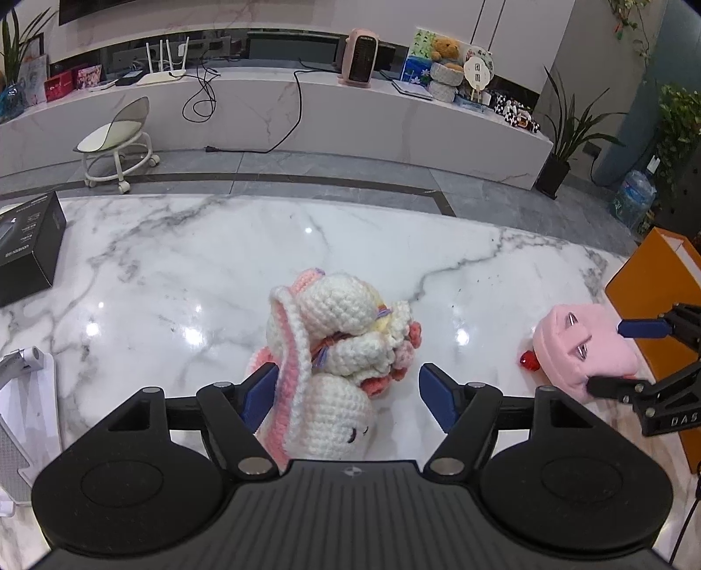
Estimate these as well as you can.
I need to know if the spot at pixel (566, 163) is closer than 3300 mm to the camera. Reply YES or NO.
YES

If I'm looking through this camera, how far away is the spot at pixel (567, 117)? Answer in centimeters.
130.2 cm

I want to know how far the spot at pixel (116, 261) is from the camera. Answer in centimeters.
23.9 cm

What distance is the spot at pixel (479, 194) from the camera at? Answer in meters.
1.323 m

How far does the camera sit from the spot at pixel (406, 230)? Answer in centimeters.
33.4 cm

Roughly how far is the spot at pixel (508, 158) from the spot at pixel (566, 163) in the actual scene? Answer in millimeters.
429 mm

